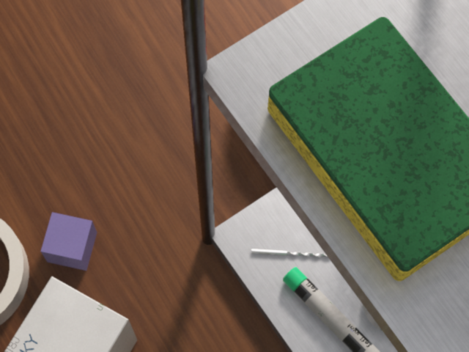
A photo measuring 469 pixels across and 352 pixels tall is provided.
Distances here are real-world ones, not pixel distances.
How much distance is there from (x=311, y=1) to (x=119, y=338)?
30.6 cm

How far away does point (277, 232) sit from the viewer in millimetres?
850

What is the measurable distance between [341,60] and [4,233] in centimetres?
39.5

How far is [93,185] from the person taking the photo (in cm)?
88.1

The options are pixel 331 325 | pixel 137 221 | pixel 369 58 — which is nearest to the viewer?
pixel 369 58

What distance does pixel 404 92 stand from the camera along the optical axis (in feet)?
1.742

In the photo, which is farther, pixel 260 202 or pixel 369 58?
pixel 260 202

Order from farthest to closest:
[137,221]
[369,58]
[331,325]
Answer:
[137,221]
[331,325]
[369,58]

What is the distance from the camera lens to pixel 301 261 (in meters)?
0.842

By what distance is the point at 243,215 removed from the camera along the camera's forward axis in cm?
85.4

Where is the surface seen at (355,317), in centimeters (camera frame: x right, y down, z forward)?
(9.1, 10.7, 82.8)

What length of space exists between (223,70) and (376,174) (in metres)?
0.101

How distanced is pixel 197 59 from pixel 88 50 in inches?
15.55

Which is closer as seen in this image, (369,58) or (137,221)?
(369,58)

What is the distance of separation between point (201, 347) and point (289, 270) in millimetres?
89

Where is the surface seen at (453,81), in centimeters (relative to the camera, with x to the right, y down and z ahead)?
(11.2, -4.8, 56.1)

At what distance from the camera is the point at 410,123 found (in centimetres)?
52.6

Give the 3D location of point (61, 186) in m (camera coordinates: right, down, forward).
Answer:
(-0.139, 0.009, 0.880)

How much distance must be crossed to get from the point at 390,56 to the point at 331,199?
0.076m

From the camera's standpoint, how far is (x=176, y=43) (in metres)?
0.922

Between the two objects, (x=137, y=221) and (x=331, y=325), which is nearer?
(x=331, y=325)

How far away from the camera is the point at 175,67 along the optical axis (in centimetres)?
91.5

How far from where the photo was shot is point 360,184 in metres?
0.515
